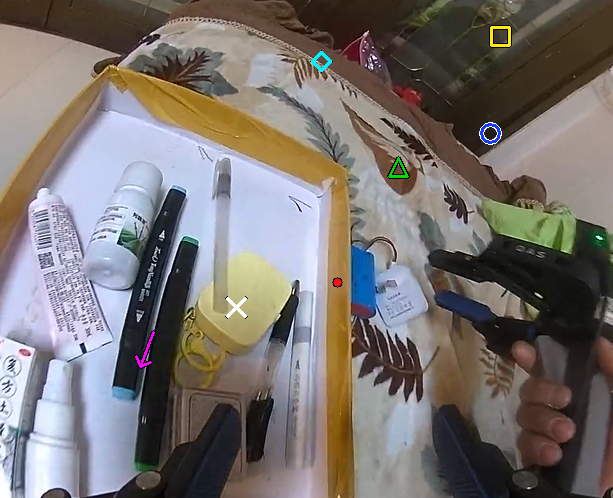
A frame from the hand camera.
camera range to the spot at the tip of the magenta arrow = 169 mm
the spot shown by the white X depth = 209 mm
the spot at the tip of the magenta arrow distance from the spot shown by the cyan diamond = 527 mm
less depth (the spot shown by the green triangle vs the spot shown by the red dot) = The spot shown by the red dot
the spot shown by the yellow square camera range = 847 mm
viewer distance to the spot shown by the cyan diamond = 528 mm
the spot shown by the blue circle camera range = 1123 mm
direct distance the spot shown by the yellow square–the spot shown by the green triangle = 851 mm
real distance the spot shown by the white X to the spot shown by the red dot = 80 mm
